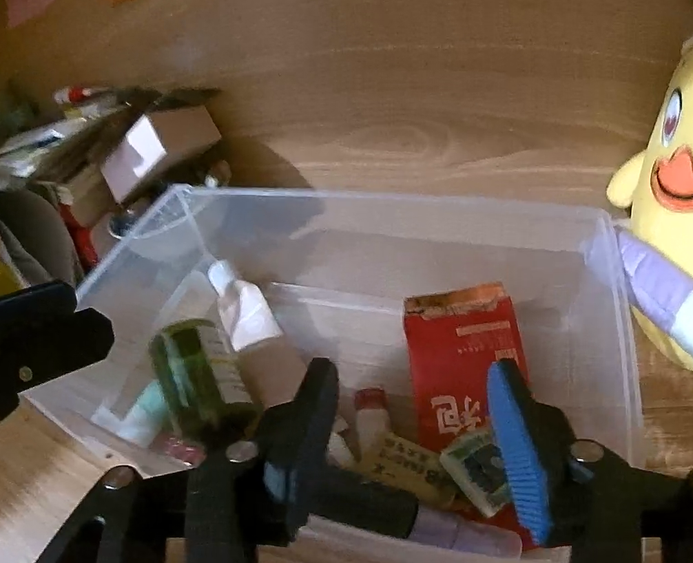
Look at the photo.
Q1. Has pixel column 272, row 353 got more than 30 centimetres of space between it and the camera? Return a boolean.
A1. false

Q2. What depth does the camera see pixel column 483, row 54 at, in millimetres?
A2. 226

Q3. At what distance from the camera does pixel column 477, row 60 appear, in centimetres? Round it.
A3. 23

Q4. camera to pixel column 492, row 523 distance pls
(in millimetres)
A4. 140

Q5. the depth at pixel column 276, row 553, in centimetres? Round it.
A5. 16

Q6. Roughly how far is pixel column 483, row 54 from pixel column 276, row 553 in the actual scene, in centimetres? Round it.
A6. 29

